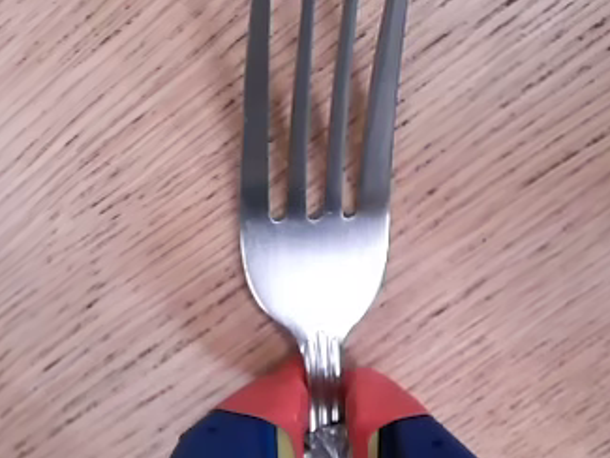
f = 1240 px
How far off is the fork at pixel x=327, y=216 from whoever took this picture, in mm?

Estimated at 175 mm.

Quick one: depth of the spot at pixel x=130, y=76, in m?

The spot at pixel x=130, y=76 sits about 0.173 m away.

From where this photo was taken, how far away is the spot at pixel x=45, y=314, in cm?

I'd say 18.3 cm.

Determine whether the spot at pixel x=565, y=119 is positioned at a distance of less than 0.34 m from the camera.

yes

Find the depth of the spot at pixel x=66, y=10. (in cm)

It's about 17.0 cm away.

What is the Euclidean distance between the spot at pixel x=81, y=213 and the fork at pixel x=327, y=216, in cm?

Close to 3.6 cm.

